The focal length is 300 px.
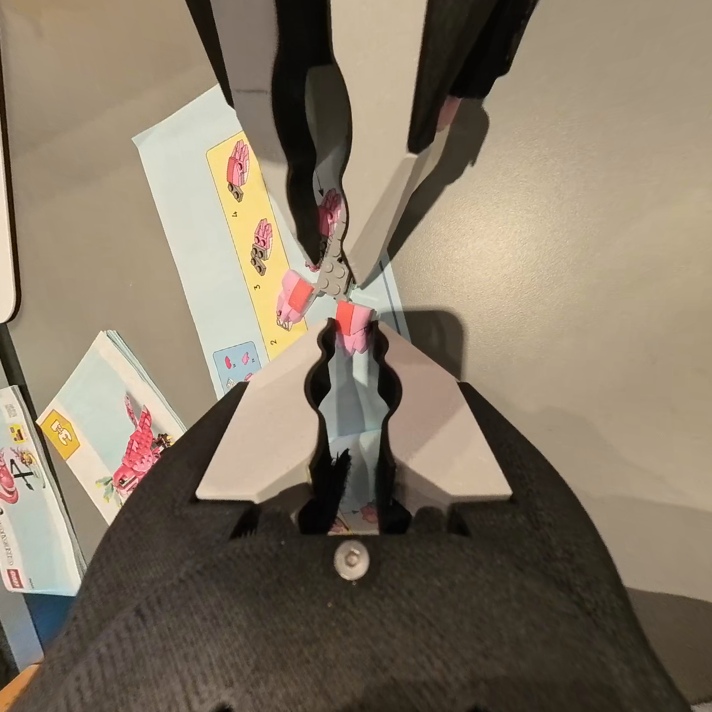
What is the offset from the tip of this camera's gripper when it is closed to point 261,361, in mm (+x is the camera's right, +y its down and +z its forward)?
(-56, 18, 25)

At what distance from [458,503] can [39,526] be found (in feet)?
1.283

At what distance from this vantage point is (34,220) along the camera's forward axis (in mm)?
210

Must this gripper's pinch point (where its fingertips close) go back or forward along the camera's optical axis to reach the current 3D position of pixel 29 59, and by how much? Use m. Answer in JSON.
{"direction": "forward", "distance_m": 0.034}

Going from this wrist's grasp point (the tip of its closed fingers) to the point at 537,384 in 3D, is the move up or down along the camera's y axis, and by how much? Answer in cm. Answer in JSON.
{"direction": "down", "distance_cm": 2.8}

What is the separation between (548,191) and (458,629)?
5.92 inches

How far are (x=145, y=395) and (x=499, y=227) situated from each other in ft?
0.777

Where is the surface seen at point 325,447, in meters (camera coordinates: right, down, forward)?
(-0.008, 0.024, 0.078)

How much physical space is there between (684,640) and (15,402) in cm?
46.0

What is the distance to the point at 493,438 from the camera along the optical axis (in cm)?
7.7

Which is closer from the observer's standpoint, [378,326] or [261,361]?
[378,326]

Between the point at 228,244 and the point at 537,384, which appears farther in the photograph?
the point at 228,244

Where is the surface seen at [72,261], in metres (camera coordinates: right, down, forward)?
(-0.196, -0.065, 0.206)

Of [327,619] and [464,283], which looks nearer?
[327,619]

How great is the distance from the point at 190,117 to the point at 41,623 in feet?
1.597

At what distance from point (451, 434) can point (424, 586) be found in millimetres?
38

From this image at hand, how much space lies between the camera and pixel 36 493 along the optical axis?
0.263 metres

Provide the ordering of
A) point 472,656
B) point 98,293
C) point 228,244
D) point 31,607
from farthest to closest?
point 31,607 → point 98,293 → point 228,244 → point 472,656

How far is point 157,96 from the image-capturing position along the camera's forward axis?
0.166m

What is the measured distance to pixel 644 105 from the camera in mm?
112

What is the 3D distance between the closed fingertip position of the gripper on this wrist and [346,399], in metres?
0.042

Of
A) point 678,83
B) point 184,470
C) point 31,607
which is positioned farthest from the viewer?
point 31,607

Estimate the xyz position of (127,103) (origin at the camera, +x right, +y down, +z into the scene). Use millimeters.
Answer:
(-132, -146, 172)

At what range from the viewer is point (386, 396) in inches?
4.28

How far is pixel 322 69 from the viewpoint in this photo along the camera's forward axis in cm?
14.0

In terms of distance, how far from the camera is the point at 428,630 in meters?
0.043

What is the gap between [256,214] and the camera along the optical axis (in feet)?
0.532
